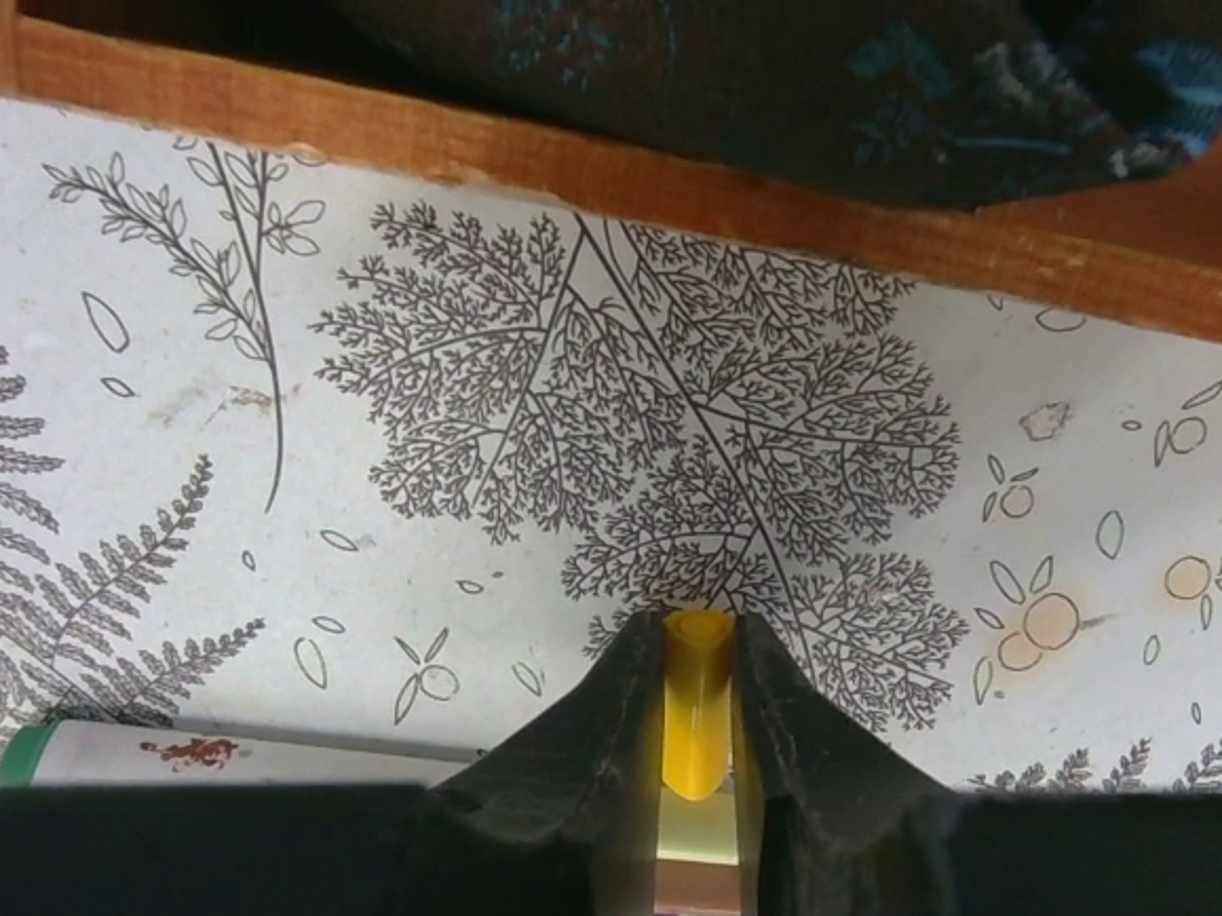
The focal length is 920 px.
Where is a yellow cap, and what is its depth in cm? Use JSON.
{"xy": [697, 627], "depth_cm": 14.4}
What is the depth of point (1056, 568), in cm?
15.3
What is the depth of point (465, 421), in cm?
13.6
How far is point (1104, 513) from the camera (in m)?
0.15
